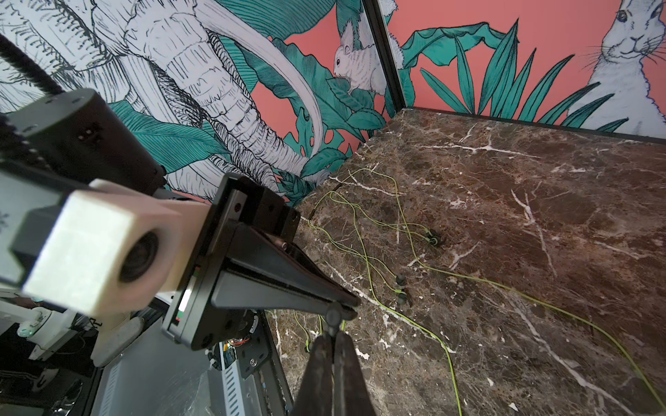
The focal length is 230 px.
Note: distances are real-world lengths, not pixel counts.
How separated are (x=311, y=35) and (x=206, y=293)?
2.297 ft

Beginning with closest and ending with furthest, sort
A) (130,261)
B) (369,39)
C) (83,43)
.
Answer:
(130,261) < (83,43) < (369,39)

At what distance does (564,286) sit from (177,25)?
2.697 feet

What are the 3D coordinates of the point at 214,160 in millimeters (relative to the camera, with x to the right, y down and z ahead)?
(-314, -136, 634)

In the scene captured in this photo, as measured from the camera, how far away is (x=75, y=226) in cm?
6.5

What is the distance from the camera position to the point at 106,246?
0.067 meters

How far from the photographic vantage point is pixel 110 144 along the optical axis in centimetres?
14.1

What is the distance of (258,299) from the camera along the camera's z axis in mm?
133

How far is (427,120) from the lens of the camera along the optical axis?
2.295ft

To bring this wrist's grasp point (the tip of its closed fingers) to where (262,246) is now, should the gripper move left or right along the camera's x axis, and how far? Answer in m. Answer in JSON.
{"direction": "left", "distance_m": 0.040}

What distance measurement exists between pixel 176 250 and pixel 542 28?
25.64 inches

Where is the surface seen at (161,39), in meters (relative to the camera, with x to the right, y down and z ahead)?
(-0.359, -0.346, 0.495)

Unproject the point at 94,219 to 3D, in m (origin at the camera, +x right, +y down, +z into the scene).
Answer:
(-0.067, 0.001, 0.066)

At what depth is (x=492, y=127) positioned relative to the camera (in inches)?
22.01

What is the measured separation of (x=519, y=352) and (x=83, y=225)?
42.7cm

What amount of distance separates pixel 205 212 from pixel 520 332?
0.403 metres

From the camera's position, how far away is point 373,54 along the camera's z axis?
28.90 inches

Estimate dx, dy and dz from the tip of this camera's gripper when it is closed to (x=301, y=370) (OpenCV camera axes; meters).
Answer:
(-0.051, 0.214, 0.326)

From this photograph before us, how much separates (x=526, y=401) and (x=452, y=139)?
20.04 inches

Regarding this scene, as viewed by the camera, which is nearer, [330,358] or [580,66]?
[330,358]

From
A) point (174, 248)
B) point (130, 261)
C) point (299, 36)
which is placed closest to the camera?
point (130, 261)

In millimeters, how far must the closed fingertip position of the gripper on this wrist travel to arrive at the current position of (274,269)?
54

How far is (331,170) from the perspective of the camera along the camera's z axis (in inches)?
32.56

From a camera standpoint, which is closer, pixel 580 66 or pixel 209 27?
pixel 580 66

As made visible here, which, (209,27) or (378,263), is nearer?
(378,263)

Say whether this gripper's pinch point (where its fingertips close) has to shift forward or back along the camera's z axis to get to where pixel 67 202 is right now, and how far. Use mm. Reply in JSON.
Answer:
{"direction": "back", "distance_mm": 29}

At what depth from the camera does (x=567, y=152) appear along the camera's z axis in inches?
17.01
